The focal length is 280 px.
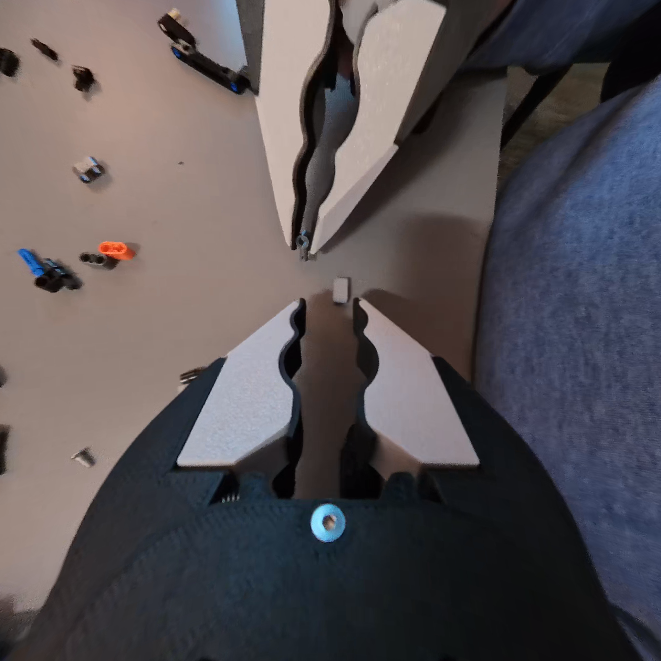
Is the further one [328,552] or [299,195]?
[299,195]

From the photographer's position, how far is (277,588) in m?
0.04

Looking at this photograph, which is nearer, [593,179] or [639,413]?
[639,413]

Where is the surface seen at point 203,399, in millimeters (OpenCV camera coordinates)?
(-36, 19, 78)

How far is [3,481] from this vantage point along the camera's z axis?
144 mm

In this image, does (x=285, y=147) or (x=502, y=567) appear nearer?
(x=502, y=567)

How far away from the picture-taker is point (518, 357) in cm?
12.8

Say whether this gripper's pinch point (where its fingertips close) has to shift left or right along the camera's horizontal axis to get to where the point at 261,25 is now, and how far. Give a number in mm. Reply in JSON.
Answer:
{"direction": "left", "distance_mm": 26}

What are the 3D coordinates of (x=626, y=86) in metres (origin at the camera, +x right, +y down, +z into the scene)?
(0.206, -0.170, 0.193)

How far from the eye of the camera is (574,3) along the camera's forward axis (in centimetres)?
15.5

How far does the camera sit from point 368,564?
4.4 cm

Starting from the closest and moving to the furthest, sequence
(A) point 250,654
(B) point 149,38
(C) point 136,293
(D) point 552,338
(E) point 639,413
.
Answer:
(A) point 250,654, (E) point 639,413, (D) point 552,338, (C) point 136,293, (B) point 149,38

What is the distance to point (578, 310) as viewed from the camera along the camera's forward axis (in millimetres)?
114

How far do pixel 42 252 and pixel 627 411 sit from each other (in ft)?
0.96

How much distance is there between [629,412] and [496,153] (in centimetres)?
17.9

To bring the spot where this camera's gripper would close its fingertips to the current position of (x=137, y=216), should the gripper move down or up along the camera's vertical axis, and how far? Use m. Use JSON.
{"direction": "up", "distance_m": 0.055}

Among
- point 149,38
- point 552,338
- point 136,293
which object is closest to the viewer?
point 552,338

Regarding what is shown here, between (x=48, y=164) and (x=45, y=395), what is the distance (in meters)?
0.14

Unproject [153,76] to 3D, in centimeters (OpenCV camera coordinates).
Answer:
(-12.2, -17.4, 19.1)

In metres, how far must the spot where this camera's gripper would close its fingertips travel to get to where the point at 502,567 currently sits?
0.12

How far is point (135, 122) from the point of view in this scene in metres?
0.18

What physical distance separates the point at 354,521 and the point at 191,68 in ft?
0.92

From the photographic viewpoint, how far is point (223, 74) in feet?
0.60

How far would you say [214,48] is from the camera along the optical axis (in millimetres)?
197

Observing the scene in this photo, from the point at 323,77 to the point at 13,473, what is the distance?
24.6 centimetres

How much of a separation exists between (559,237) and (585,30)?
0.15 meters

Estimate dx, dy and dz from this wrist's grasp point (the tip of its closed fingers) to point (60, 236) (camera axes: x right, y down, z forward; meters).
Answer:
(-0.164, -0.041, 0.017)
